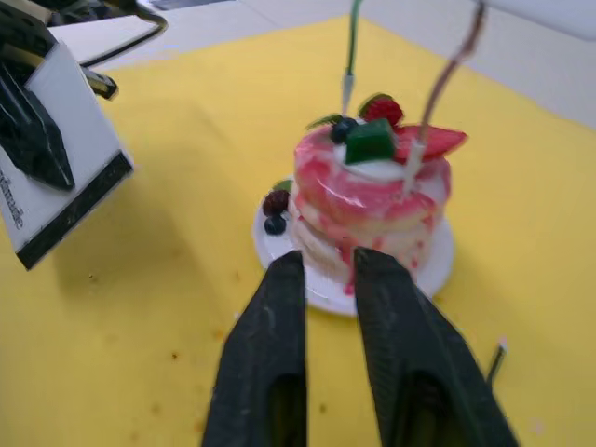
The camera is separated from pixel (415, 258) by 202 mm.
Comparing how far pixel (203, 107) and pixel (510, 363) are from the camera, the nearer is pixel (510, 363).
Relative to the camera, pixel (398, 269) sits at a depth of 82 mm.
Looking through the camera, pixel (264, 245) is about 213 mm away.
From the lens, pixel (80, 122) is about 159 mm away.
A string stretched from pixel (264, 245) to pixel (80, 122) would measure 110 mm.
